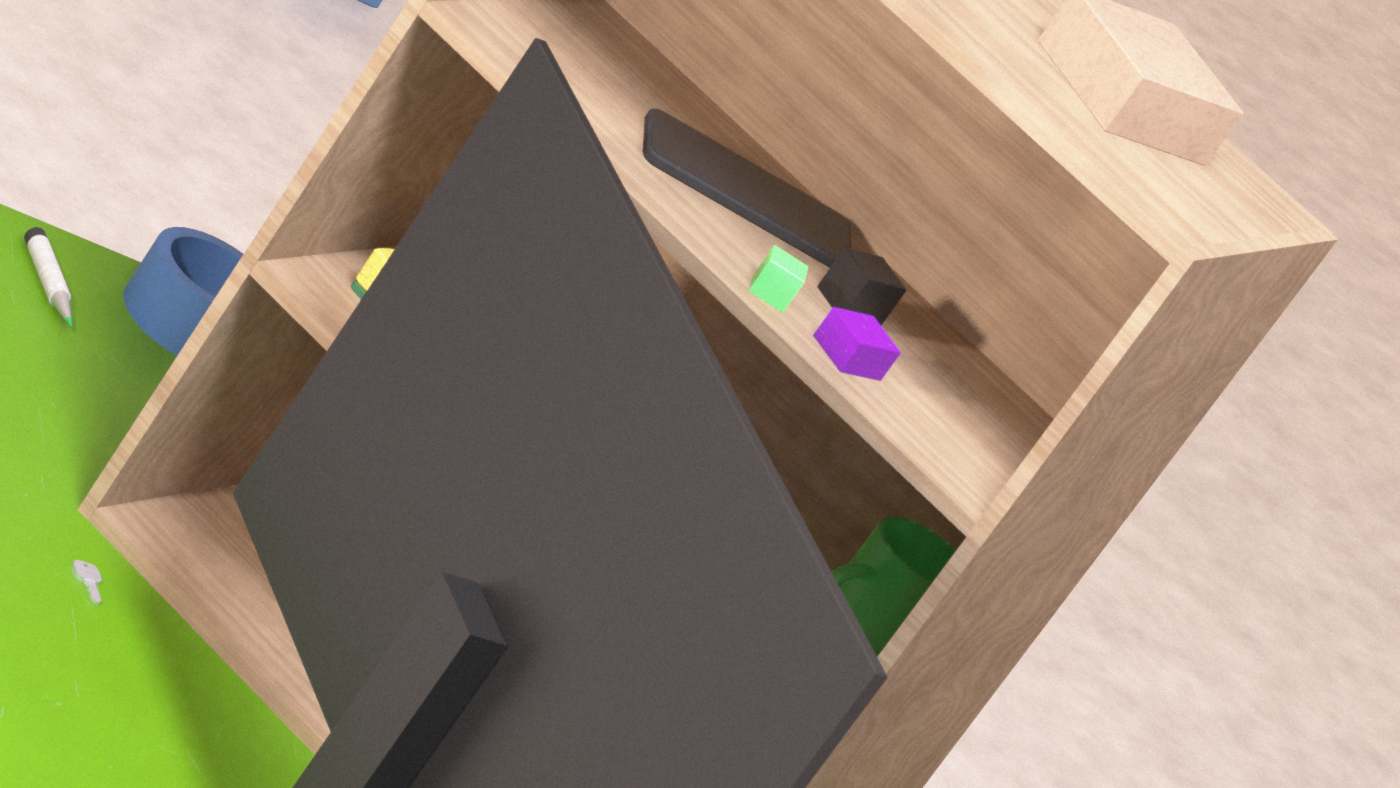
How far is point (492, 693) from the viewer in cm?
283.4

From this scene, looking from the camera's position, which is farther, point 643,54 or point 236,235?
point 236,235

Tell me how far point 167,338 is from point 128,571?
308mm

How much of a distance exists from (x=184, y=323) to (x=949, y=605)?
0.75 metres

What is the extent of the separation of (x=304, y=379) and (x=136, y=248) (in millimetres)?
1765

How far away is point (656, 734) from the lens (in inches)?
106.29

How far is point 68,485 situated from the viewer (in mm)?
3299

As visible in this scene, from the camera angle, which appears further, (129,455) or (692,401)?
(129,455)

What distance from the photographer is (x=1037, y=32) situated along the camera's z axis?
3.03 meters

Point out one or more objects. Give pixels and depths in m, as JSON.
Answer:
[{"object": "block", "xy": [778, 278], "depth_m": 3.031}, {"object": "cube", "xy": [862, 284], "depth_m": 3.070}]

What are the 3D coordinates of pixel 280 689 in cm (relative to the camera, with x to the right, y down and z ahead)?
(-26.3, 18.5, 322.2)

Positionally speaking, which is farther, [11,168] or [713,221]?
[11,168]

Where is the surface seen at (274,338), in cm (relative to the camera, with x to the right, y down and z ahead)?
(-27.2, -3.5, 329.0)

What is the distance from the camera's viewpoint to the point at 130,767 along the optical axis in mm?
3071

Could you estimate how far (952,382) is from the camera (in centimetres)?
310.1

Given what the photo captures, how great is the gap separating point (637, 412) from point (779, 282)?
0.857ft

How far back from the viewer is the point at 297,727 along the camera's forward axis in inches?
126.33

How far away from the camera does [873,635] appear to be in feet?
10.19
